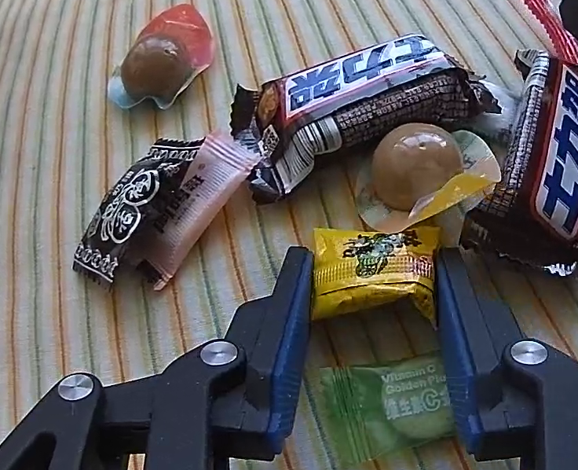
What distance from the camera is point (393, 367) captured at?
0.368 feet

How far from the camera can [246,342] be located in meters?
0.091

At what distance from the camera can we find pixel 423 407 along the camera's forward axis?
0.345 ft

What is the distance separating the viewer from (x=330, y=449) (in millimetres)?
108

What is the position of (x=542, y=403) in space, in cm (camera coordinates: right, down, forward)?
(3.7, 2.8, 6.4)

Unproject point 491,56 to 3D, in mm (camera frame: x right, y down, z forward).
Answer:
(75, -65, 160)

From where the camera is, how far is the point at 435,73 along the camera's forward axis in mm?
133

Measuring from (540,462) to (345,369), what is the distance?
2.44 inches

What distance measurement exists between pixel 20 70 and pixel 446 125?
0.178 metres

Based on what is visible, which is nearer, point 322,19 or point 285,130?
point 285,130

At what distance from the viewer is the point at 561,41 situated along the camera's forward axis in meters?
0.144

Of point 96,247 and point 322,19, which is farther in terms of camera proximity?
point 322,19

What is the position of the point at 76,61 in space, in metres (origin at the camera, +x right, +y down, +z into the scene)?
(-0.092, -0.067, 0.180)

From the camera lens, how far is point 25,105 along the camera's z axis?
0.563 ft

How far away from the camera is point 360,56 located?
0.140 metres

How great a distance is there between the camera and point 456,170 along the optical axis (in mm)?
121

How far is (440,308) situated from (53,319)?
0.107 metres

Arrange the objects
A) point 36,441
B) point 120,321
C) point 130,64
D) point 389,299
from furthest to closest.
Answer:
1. point 130,64
2. point 120,321
3. point 389,299
4. point 36,441

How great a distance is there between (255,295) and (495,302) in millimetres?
63

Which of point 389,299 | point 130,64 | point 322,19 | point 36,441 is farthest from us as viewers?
point 322,19

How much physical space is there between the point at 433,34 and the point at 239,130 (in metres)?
0.086

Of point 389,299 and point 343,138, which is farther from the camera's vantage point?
point 343,138

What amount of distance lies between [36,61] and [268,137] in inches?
4.81
